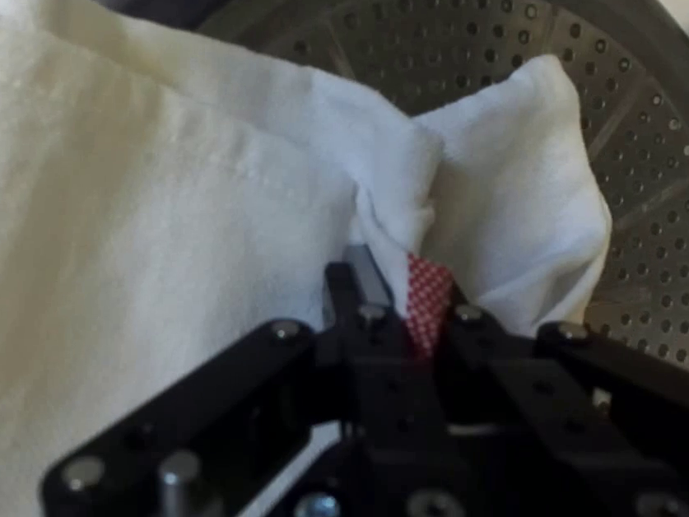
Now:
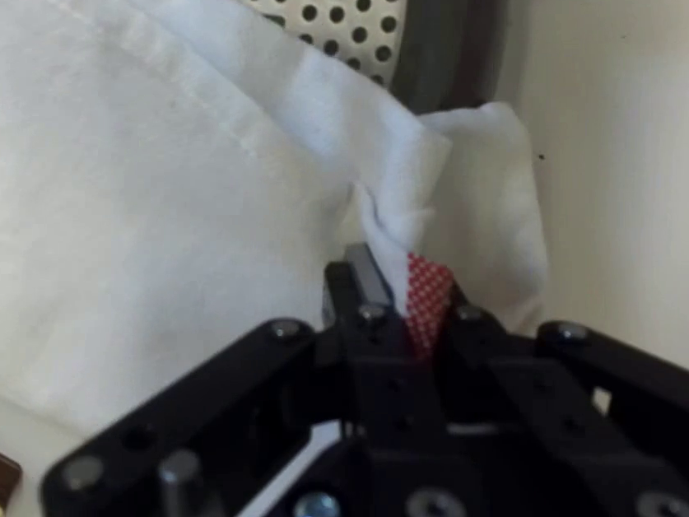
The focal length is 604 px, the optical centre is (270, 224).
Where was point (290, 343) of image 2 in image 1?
on the gripper
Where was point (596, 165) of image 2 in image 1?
out of view
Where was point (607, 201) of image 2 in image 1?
out of view
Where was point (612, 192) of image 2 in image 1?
out of view
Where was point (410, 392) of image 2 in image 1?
on the gripper
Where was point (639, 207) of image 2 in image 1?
out of view
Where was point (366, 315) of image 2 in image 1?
on the gripper
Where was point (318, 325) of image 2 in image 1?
moved
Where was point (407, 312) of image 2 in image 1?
on the gripper
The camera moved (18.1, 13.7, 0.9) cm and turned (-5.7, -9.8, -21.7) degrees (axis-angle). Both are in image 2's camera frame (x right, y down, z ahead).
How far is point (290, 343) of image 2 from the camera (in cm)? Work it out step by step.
Same point in image 1: it moves with the camera, so can't triangulate
Depth by eye: about 11.6 cm
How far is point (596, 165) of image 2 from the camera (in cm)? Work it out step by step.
Same point in image 1: out of view, so can't triangulate
Depth by eye: about 27.6 cm
